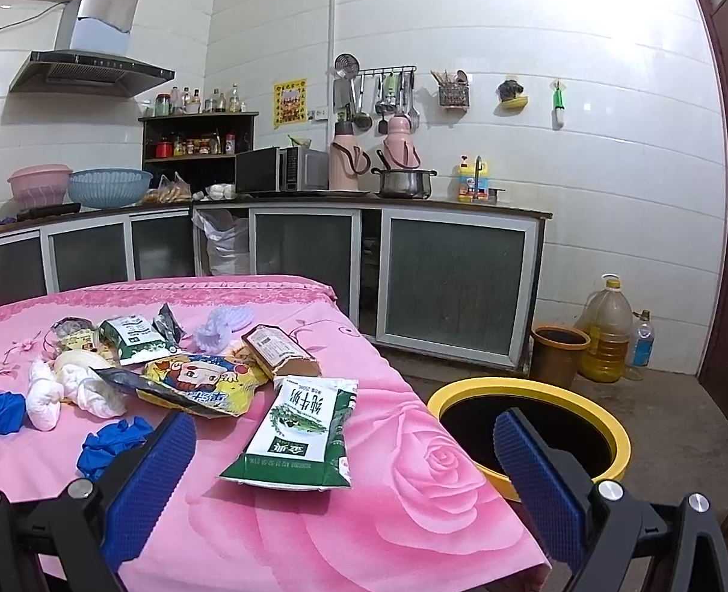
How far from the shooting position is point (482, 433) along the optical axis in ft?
1.659

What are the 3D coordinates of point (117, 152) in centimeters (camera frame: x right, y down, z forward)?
(-158.0, -94.6, 187.4)

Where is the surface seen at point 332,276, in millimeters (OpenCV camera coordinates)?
(-142, -87, 1667)

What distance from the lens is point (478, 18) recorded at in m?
1.550

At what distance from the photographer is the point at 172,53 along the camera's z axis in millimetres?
2027

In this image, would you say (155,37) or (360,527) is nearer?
(360,527)

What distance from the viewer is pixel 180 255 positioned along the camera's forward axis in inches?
75.75

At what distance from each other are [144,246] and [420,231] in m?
1.395

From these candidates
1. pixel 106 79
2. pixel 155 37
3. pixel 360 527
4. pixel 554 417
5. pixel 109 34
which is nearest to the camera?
pixel 360 527

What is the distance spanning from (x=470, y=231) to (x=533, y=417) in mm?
952

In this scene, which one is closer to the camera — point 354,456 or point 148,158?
point 354,456

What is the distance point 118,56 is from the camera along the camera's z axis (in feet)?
4.286

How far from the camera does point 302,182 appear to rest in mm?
1886

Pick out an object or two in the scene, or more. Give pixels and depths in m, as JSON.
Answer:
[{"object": "green-and-white milk pouch", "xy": [301, 432], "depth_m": 0.273}, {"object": "yellow-rimmed bin", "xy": [612, 427], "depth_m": 0.381}]

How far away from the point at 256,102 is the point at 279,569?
8.653 feet

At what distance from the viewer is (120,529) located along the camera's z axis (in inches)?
2.22

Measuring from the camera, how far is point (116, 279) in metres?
1.524

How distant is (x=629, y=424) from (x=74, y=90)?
3299 mm
